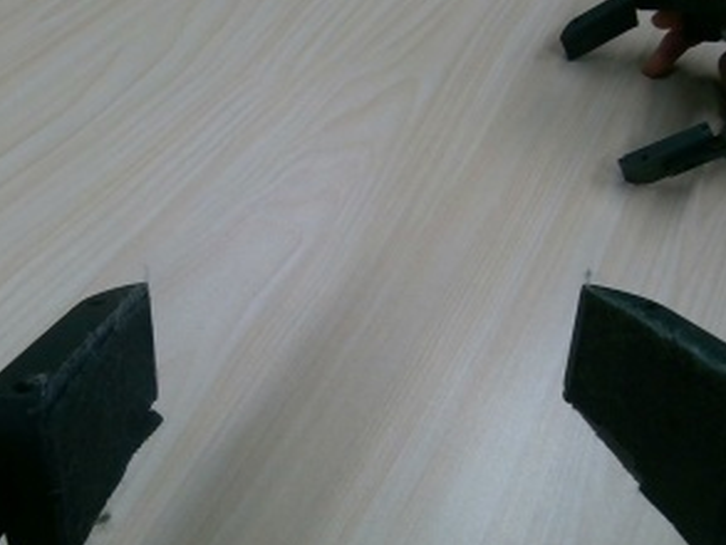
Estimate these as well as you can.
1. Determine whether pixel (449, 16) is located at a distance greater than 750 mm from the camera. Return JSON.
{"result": false}
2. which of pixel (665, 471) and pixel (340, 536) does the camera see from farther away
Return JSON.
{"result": "pixel (340, 536)"}
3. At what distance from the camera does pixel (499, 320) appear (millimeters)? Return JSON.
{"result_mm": 244}
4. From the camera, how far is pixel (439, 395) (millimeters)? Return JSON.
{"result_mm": 222}
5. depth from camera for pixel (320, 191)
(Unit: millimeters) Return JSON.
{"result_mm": 258}
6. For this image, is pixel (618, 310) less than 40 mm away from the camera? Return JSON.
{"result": false}
